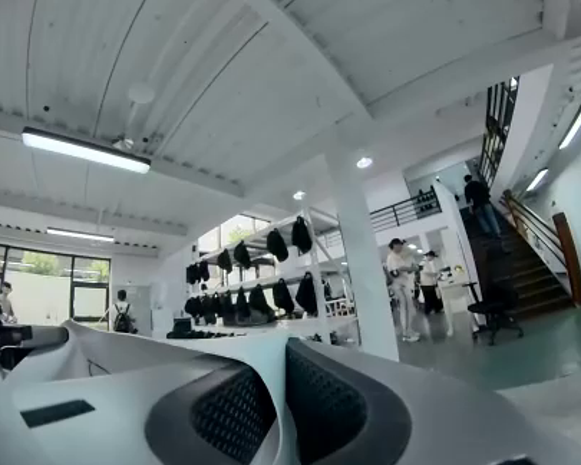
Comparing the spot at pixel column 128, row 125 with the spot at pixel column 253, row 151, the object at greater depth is the spot at pixel column 253, row 151.
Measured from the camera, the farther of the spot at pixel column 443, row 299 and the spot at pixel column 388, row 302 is the spot at pixel column 443, row 299.
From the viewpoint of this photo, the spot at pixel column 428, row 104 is 1.5 m away.
